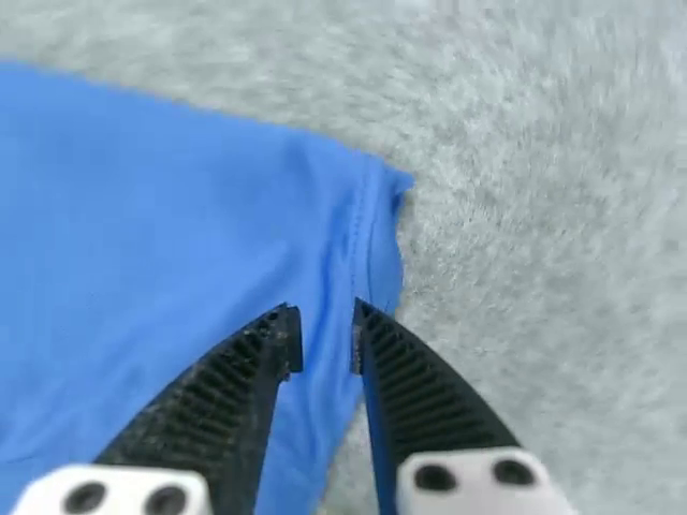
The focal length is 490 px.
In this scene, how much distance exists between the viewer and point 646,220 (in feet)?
0.754

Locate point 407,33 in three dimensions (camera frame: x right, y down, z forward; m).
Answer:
(0.028, -0.088, 0.198)

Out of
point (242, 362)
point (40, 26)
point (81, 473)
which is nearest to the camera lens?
point (81, 473)

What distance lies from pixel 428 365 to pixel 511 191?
0.130 metres

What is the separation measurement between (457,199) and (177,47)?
0.126 metres

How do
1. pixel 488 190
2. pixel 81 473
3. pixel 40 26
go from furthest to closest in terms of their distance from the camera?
pixel 488 190 > pixel 40 26 > pixel 81 473

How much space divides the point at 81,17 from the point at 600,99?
0.700 ft

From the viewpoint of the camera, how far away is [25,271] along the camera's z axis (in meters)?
0.182

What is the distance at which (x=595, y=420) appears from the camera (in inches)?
9.20

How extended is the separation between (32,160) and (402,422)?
166 mm

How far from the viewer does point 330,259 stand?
0.198 m

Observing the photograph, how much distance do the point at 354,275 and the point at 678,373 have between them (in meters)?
0.173

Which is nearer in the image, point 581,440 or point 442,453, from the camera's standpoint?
point 442,453

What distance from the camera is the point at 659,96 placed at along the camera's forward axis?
8.68 inches

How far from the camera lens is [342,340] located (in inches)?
7.62

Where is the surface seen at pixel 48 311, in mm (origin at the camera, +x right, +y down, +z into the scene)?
(-109, 23, 185)

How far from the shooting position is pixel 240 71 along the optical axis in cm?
18.9

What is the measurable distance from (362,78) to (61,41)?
0.368ft

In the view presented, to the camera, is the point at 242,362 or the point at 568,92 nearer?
the point at 242,362

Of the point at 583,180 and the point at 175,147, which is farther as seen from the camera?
the point at 583,180

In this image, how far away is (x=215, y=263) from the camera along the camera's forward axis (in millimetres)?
194

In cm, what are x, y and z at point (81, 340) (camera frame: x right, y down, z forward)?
(-9.8, 3.4, 18.7)

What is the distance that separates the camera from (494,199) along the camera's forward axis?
211 millimetres
